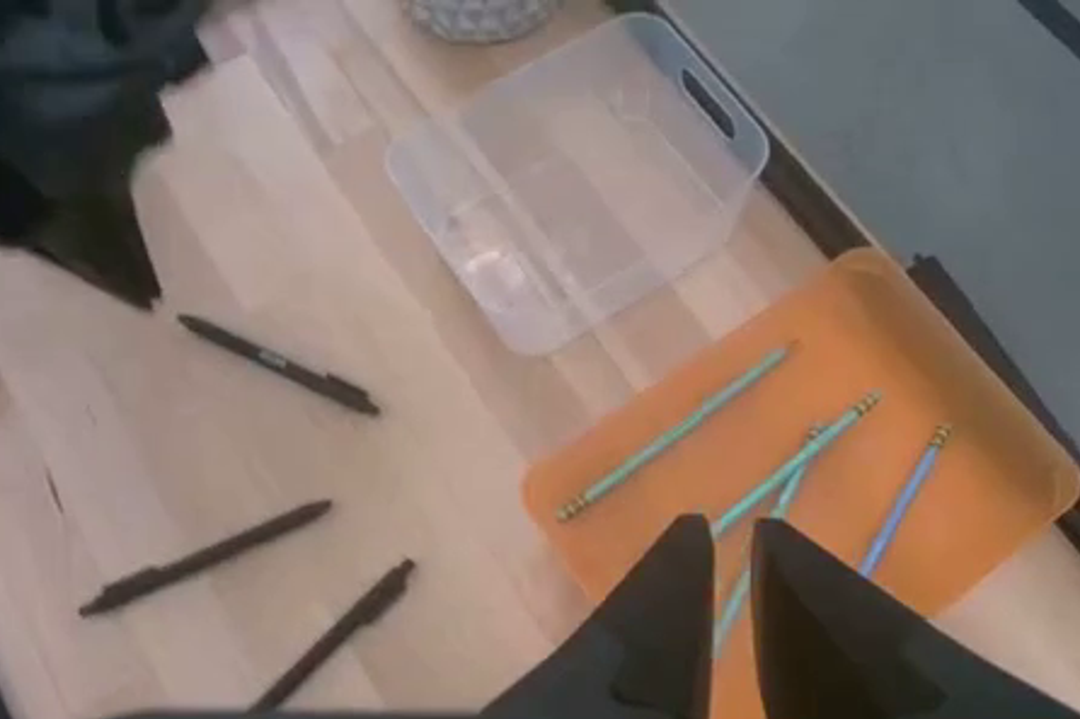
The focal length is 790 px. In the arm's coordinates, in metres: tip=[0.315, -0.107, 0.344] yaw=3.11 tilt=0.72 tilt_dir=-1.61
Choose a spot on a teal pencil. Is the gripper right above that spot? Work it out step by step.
Teal pencil: at (773, 359)
Going straight down, the gripper lands at: (674, 684)
Offset right in the image: about 0.062 m
Offset up in the image: about 0.196 m
Image right, in the arm's axes = (cos(yaw), sin(yaw)) = (cos(3.11), sin(3.11)) = (-1.000, 0.032)
Image up, in the arm's axes = (-sin(yaw), cos(yaw)) = (-0.032, -1.000)
Move = offset right * image right + offset up * image up = 0.062 * (-1.000, 0.032) + 0.196 * (-0.032, -1.000) = (-0.068, -0.194) m
Target = tip + move = (0.315, -0.107) + (-0.068, -0.194) = (0.247, -0.301) m
Distance to move = sqrt((-0.068)^2 + (-0.194)^2) = 0.206 m
Lined up (within 0.02 m)? 0.206 >= 0.02, so no
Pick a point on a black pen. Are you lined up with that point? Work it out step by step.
Black pen: at (320, 383)
Going straight down, the gripper lands at: (674, 684)
Offset right in the image: about -0.220 m
Offset up in the image: about 0.174 m
Image right, in the arm's axes = (cos(yaw), sin(yaw)) = (cos(3.11), sin(3.11)) = (-1.000, 0.032)
Image up, in the arm's axes = (-sin(yaw), cos(yaw)) = (-0.032, -1.000)
Move = offset right * image right + offset up * image up = -0.220 * (-1.000, 0.032) + 0.174 * (-0.032, -1.000) = (0.214, -0.181) m
Target = tip + move = (0.315, -0.107) + (0.214, -0.181) = (0.529, -0.288) m
Distance to move = sqrt(0.214^2 + (-0.181)^2) = 0.280 m
Lined up (within 0.02 m)? 0.280 >= 0.02, so no
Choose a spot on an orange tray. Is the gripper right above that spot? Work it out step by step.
Orange tray: at (875, 340)
Going straight down, the gripper lands at: (674, 684)
Offset right in the image: about 0.126 m
Offset up in the image: about 0.207 m
Image right, in the arm's axes = (cos(yaw), sin(yaw)) = (cos(3.11), sin(3.11)) = (-1.000, 0.032)
Image up, in the arm's axes = (-sin(yaw), cos(yaw)) = (-0.032, -1.000)
Move = offset right * image right + offset up * image up = 0.126 * (-1.000, 0.032) + 0.207 * (-0.032, -1.000) = (-0.133, -0.203) m
Target = tip + move = (0.315, -0.107) + (-0.133, -0.203) = (0.182, -0.310) m
Distance to move = sqrt((-0.133)^2 + (-0.203)^2) = 0.243 m
Lined up (within 0.02 m)? 0.243 >= 0.02, so no
